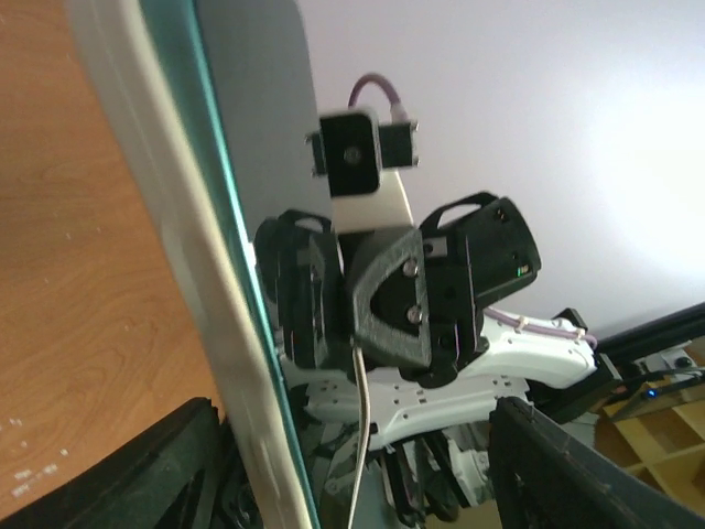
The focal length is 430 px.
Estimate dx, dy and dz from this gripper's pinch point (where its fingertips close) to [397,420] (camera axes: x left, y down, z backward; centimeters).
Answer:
(-5.1, 13.2, -37.0)

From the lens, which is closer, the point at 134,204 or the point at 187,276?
the point at 187,276

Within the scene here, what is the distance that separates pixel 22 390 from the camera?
30.9cm

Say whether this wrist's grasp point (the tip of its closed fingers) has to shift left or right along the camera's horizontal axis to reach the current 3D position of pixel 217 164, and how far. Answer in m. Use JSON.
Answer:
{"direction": "left", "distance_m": 0.022}

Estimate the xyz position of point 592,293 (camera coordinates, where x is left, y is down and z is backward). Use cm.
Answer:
(-42.8, 4.9, -75.3)

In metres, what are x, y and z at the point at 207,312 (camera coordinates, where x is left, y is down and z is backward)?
(0.025, 0.008, -0.077)

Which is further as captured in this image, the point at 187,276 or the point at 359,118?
the point at 359,118

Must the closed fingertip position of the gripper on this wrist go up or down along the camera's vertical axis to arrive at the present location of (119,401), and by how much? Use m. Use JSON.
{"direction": "down", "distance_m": 0.086}

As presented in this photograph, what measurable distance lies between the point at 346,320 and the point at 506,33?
2.155ft

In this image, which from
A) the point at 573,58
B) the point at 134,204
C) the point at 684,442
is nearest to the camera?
the point at 134,204

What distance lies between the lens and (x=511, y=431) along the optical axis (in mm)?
81

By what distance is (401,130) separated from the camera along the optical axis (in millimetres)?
214

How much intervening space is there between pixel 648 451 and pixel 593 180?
146.65 inches

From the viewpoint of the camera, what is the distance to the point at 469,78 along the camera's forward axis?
0.660m

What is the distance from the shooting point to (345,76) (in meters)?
0.678

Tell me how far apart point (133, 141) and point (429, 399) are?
460mm

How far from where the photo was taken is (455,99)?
2.204 feet

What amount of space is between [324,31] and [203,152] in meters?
0.690

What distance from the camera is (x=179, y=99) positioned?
61 mm

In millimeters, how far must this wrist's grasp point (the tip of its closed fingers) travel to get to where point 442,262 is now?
137

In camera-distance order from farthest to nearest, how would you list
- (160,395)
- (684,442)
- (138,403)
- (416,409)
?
(684,442)
(416,409)
(160,395)
(138,403)

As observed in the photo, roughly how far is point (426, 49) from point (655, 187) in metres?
0.427

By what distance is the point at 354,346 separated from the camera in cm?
14.6

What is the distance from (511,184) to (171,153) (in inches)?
28.15

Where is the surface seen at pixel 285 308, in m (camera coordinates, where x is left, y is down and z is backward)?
(0.017, 0.011, -0.114)

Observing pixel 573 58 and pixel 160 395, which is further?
pixel 573 58

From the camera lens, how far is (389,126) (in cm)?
21.3
